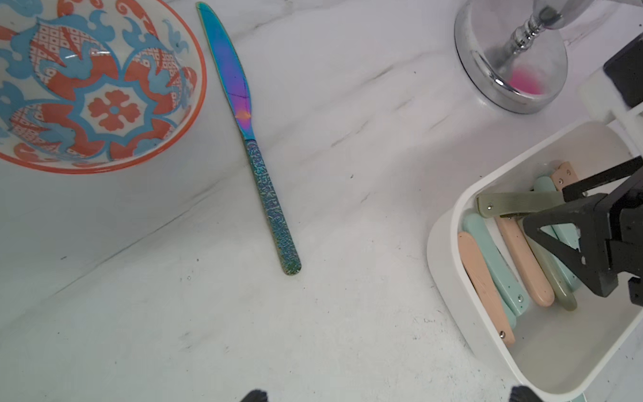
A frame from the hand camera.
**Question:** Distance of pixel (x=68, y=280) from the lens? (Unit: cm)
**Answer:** 22.7 cm.

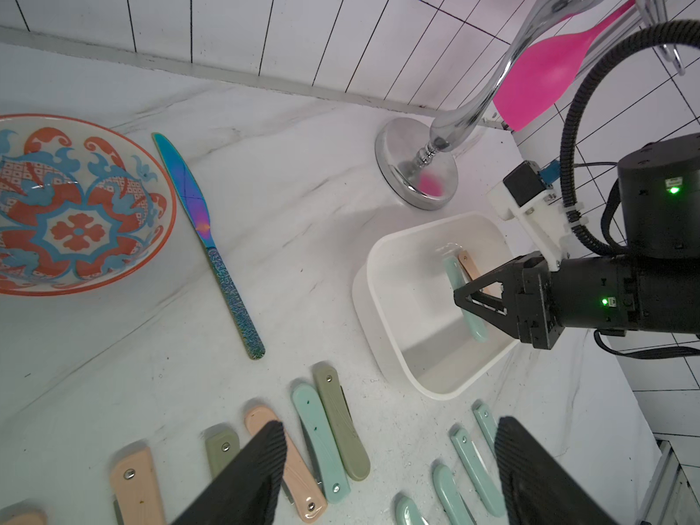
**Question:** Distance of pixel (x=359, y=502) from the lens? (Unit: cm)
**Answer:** 26.8 cm.

